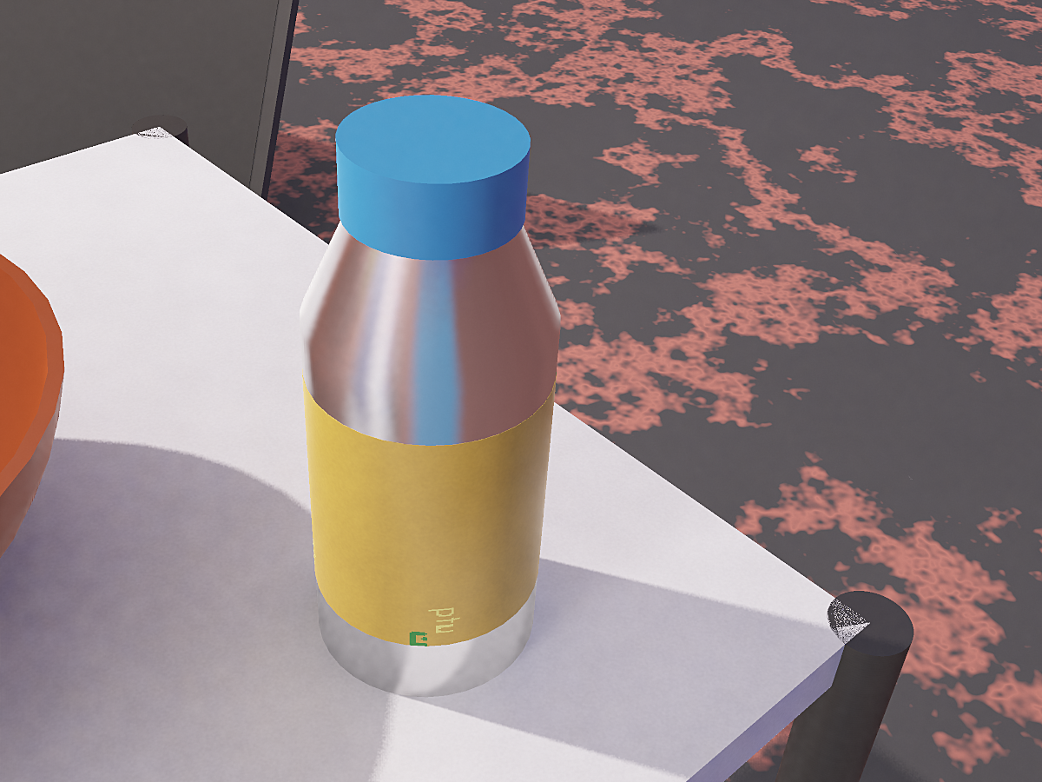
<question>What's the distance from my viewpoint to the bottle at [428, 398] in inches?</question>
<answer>7.7in</answer>
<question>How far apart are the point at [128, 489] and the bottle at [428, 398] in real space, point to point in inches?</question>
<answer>4.6in</answer>
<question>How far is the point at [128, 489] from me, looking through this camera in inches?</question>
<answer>11.1in</answer>
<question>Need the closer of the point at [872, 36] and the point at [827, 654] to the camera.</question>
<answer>The point at [827, 654]</answer>
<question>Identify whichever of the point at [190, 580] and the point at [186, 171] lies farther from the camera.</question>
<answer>The point at [186, 171]</answer>
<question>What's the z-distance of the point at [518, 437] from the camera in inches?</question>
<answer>8.2in</answer>
